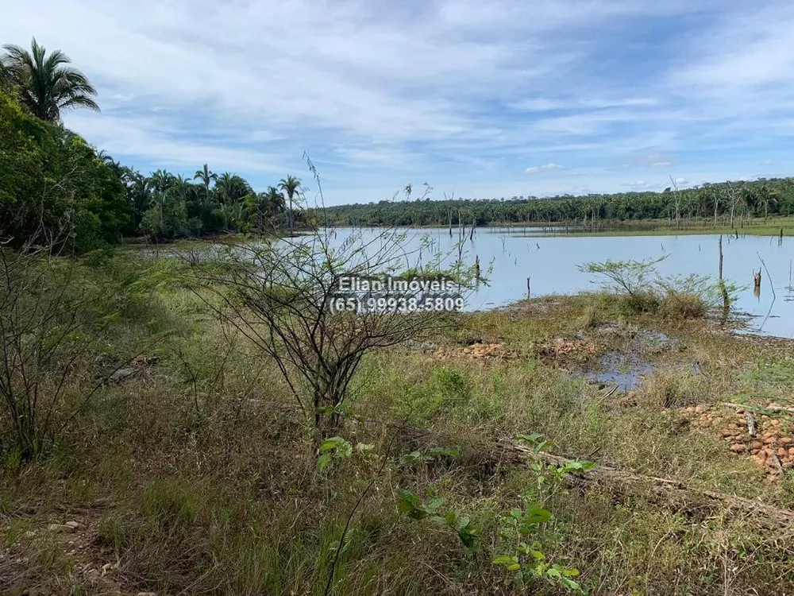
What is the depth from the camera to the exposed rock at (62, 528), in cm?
200.8
